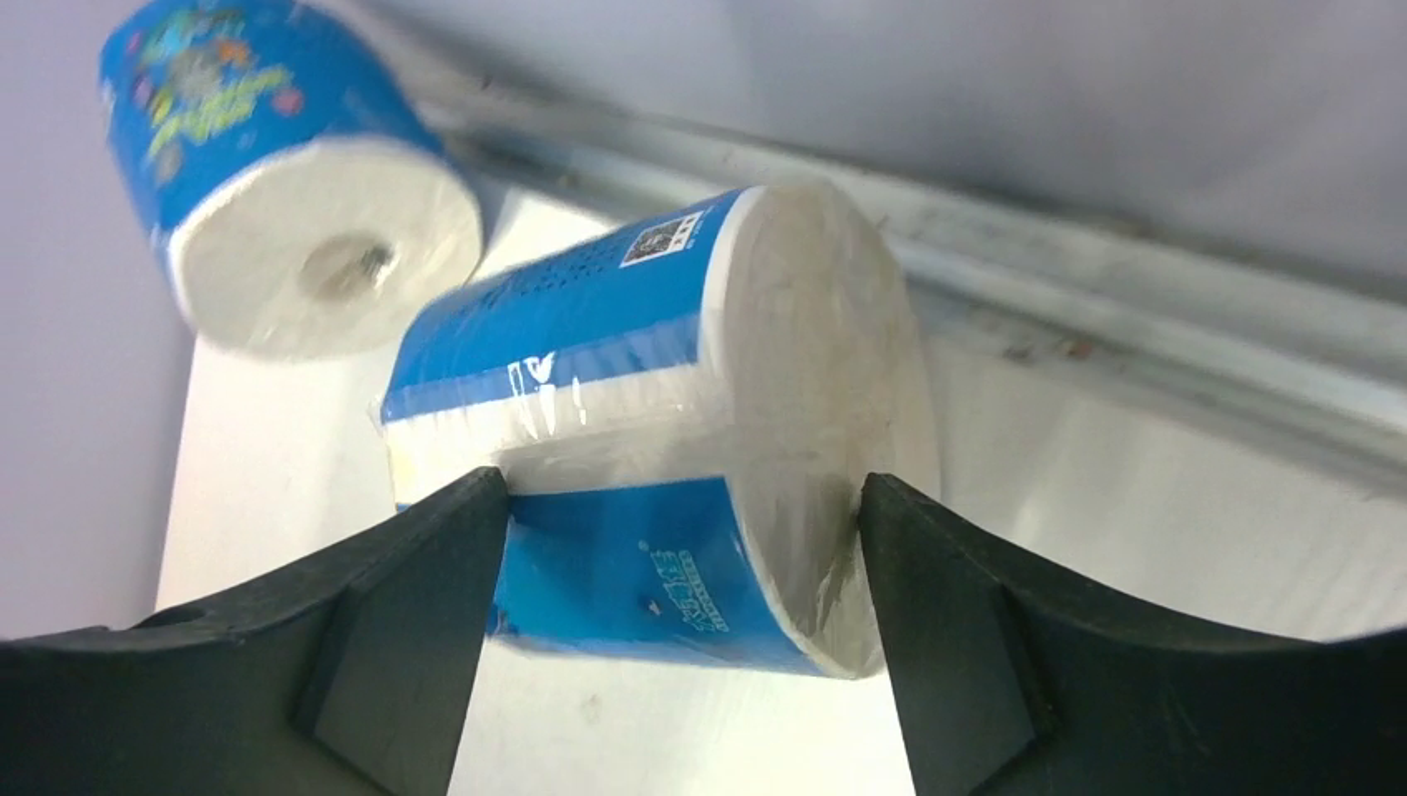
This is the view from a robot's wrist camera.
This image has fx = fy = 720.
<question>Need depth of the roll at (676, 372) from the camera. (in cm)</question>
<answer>It's 11.9 cm away.</answer>
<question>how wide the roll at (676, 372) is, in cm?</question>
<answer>Maybe 8.5 cm.</answer>
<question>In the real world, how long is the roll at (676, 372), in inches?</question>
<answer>It measures roughly 5.3 in.</answer>
